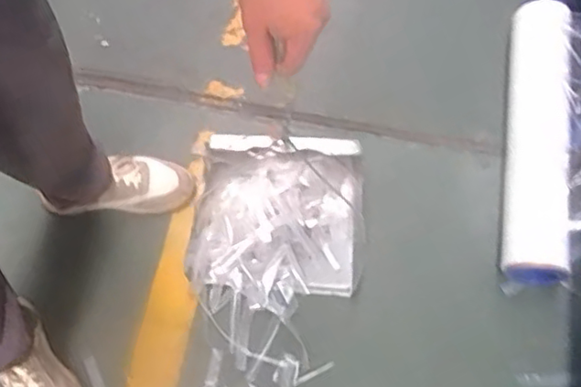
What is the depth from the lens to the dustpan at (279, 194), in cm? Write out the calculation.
Opposite edges: (194, 219), (363, 219)
Actual size parallel to the image plane ≈ 27.6 cm
Size in the image = 363 - 194 = 169 px
Focal length ≈ 620 px
Distance = focal length * actual size / size in the image = 620 * 27.6 / 169 = 101.3 cm
